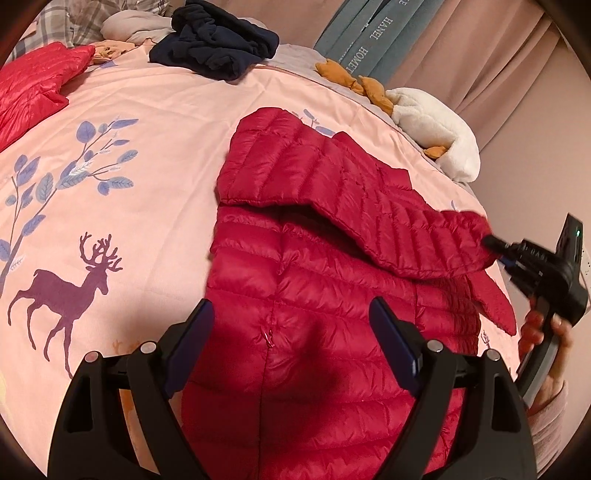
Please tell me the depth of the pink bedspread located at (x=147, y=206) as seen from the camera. ~17.7 cm
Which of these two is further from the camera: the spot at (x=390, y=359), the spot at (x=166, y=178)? The spot at (x=166, y=178)
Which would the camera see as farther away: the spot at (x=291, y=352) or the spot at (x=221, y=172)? The spot at (x=221, y=172)
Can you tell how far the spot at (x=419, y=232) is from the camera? ~25.2 cm
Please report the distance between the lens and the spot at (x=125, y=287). ~13.1 cm
